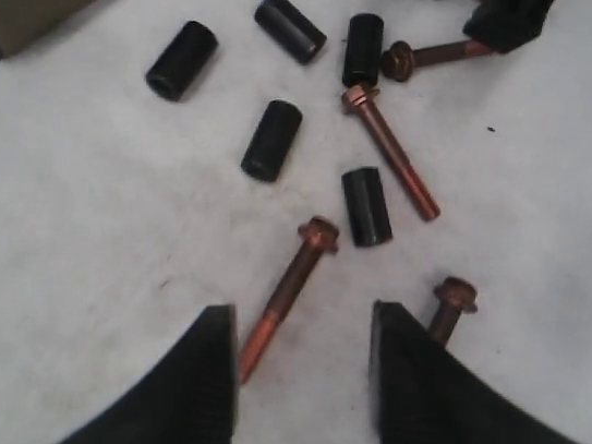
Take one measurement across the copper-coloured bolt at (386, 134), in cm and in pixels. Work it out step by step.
Physical size ≈ 6.6 cm
Edges: (353, 87), (438, 207)
Size in pixels = sqrt((438 - 353)^2 + (207 - 87)^2) = 147 px
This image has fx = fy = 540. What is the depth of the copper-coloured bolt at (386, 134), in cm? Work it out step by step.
Depth = focal length * physical size / size in pixels = 540 * 6.6 / 147 = 24.2 cm
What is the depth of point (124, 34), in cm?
23.5
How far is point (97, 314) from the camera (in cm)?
21.0
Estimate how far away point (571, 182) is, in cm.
27.3
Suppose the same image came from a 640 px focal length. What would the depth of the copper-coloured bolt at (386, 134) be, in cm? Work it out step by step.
Depth = focal length * physical size / size in pixels = 640 * 6.6 / 147 = 28.7 cm
